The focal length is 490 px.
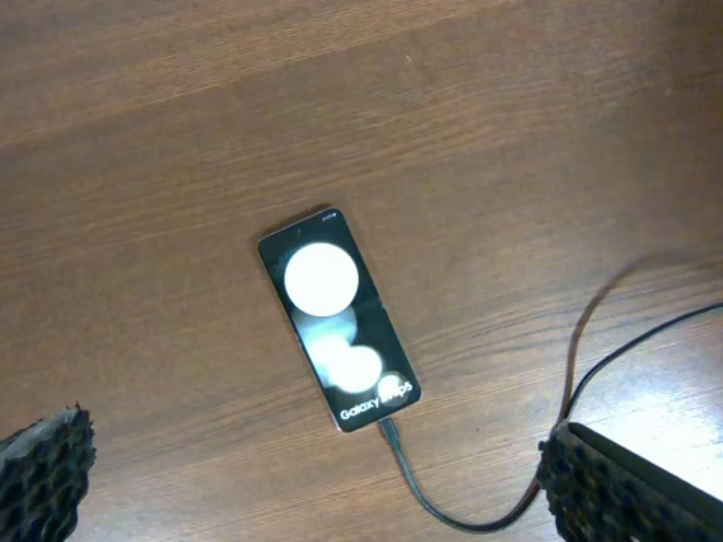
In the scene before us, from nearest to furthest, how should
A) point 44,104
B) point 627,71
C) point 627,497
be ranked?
point 627,497 < point 44,104 < point 627,71

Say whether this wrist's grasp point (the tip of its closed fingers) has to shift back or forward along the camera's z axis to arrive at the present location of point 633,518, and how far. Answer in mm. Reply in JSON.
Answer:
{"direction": "back", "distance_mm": 18}

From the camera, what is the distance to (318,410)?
384mm

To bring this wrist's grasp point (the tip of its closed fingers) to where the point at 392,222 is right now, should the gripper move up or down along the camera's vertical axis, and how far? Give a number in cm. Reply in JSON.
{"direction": "up", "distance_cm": 7.2}

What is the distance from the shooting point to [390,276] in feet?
1.274

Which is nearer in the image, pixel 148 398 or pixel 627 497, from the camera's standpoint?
pixel 627 497

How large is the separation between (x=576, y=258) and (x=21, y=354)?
446 mm

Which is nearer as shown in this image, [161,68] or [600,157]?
[161,68]

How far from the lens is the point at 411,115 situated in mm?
389

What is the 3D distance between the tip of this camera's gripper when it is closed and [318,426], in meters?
0.304

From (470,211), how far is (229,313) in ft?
0.677

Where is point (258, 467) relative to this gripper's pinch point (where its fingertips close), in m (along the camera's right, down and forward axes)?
(-0.074, 0.122, 0.286)

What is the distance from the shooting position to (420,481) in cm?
39.1

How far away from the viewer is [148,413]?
37.3 centimetres

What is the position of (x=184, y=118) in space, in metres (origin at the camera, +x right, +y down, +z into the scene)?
(-0.139, -0.120, 0.375)

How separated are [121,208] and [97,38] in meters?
0.136

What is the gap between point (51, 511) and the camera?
80 millimetres

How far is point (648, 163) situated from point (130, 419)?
459 mm

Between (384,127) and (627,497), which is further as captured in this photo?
(384,127)

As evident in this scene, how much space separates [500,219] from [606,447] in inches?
12.82

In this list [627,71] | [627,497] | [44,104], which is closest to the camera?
[627,497]

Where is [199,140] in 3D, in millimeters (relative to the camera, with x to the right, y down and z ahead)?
(-128, -102, 376)

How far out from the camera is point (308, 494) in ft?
1.260

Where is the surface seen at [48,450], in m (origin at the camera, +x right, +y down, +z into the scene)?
(-0.052, 0.030, 0.077)

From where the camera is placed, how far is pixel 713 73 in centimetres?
40.9

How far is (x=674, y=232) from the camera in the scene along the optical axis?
40.6 centimetres

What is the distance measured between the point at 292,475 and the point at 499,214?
263 mm
